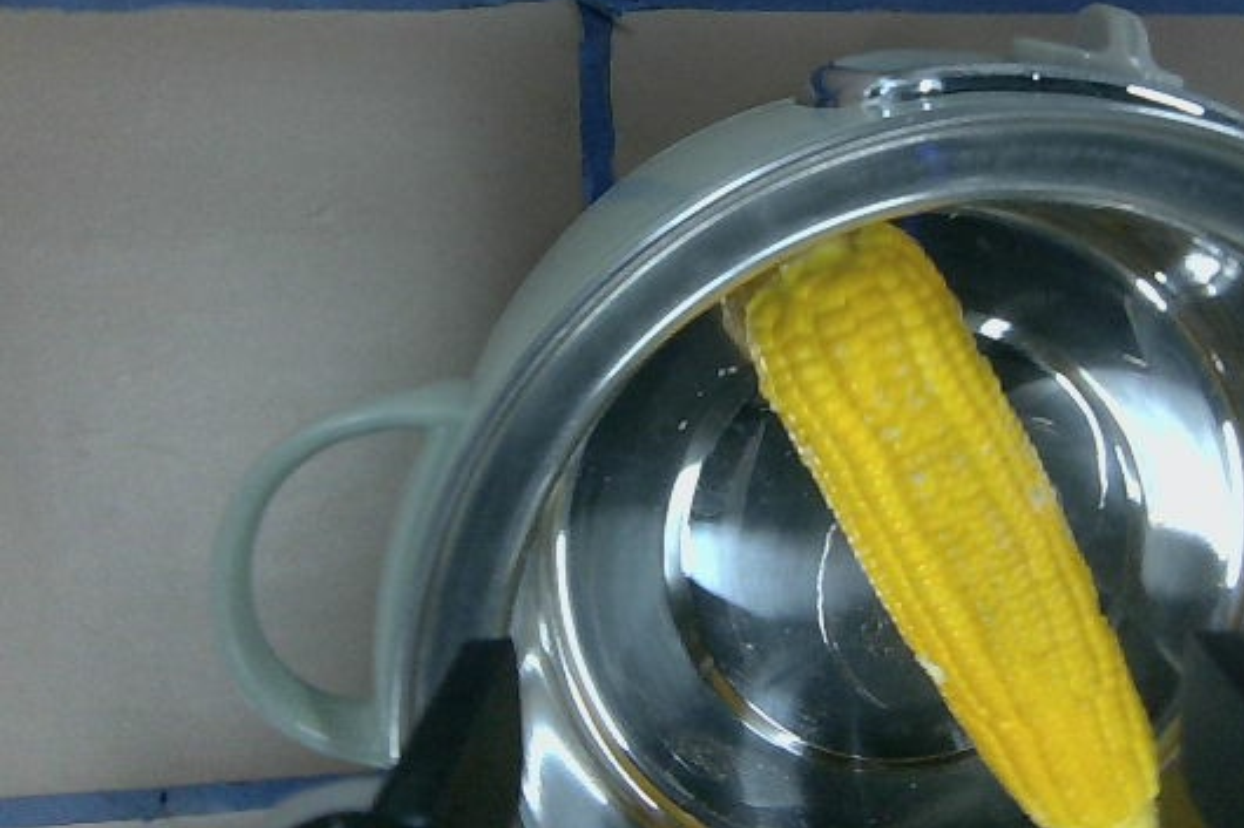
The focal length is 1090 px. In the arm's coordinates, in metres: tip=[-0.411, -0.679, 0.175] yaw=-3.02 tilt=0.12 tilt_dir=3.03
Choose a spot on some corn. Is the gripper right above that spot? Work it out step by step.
Corn: pixel (879, 383)
Where the gripper would land: (745, 414)
Gap right in the image ≈ 0.024 m
Gap up in the image ≈ 0.022 m
Image right, in the arm's axes = (cos(yaw), sin(yaw)) = (cos(-3.02), sin(-3.02)) = (-0.993, -0.121)
Image up, in the arm's axes = (-sin(yaw), cos(yaw)) = (0.121, -0.993)
Move = gap right × image right + gap up × image up = 0.024 × (-0.993, -0.121) + 0.022 × (0.121, -0.993) = (-0.021, -0.025) m
Target = tip + move = (-0.411, -0.679) + (-0.021, -0.025) = (-0.432, -0.704) m
Distance to move = √((-0.021)² + (-0.025)²) = 0.033 m
Lined up (within 0.02 m)? 0.033 ≥ 0.02, so no
